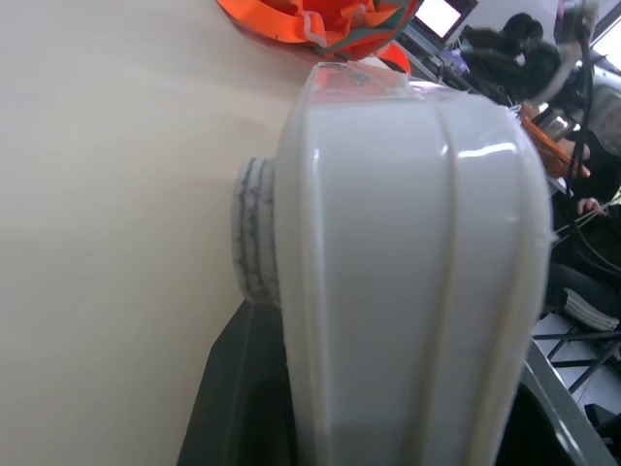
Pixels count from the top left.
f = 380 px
(1) depth from camera for the spot at (528, 383)
Reply in plain English.
Solution: Roughly 6.6 centimeters from the viewpoint.
(2) Distance of the spot at (283, 391) from the lens? Reply in plain English.
Solution: Roughly 6.1 centimeters.
(3) How far is the spot at (217, 357) from me, looking through this camera? Reply in plain English.
Solution: 6.5 centimeters from the camera.
(4) Distance from the spot at (217, 357) to the spot at (256, 375)? Reply in plain English.
Solution: About 0.8 centimeters apart.
(5) More than 9 centimeters between the camera and the spot at (256, 375)? Write 1 for yes and 0 for no.
Solution: 0
(6) Report the depth value at the spot at (241, 356). Reply in plain English.
Solution: 6.4 centimeters from the camera.
(7) Estimate the camera's range to the spot at (535, 398). Reply in plain English.
Solution: Somewhere near 6.4 centimeters.
